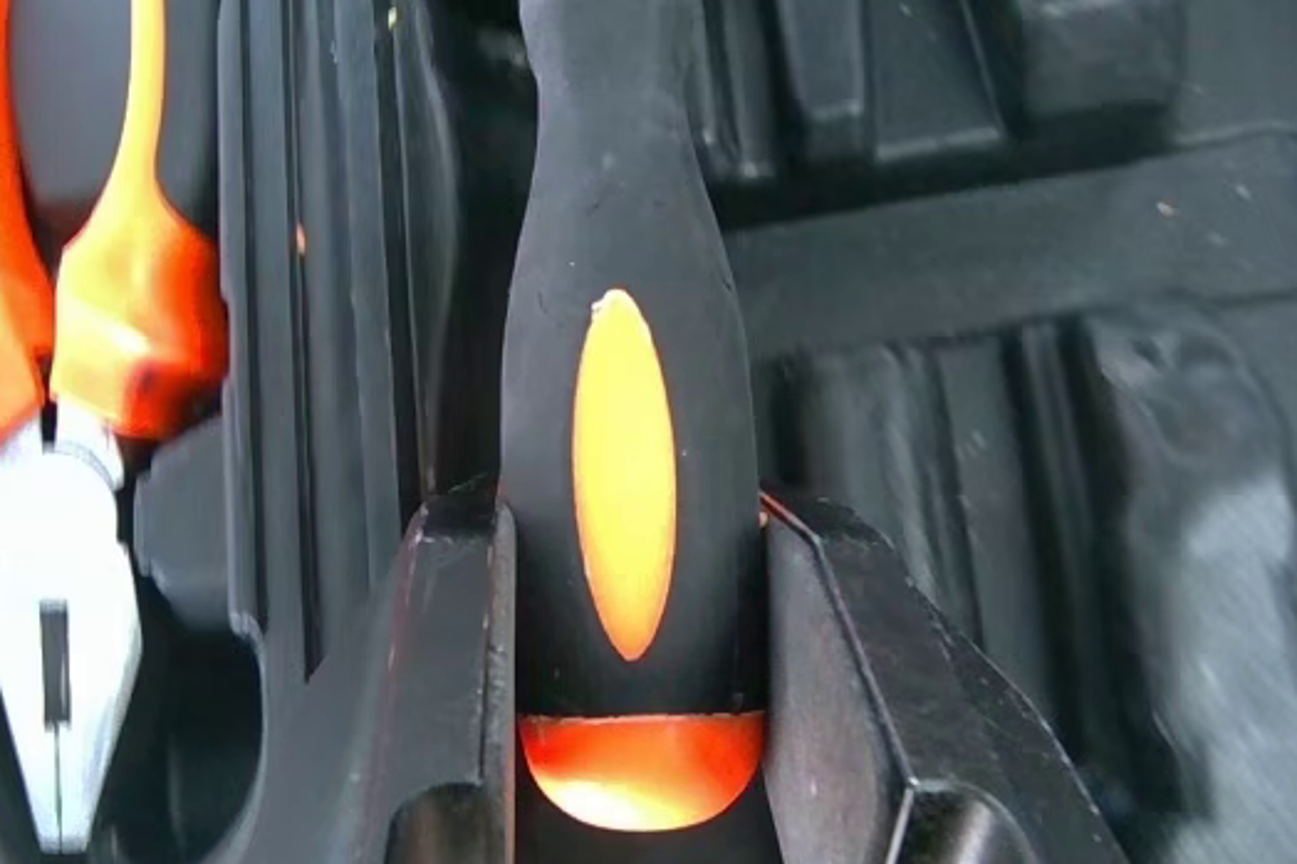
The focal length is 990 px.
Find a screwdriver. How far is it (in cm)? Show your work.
Position in the image: (622, 357)
Opposite edges: (507, 351), (744, 340)
Span in the image = √((744 - 507)² + (351 - 340)²) = 237 px
Actual span ≈ 2.0 cm
Depth = focal length · actual span / span in the image = 990 · 2.0 / 237 = 8.4 cm
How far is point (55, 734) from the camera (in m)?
0.112
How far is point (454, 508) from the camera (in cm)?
8.4
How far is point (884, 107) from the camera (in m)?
0.107
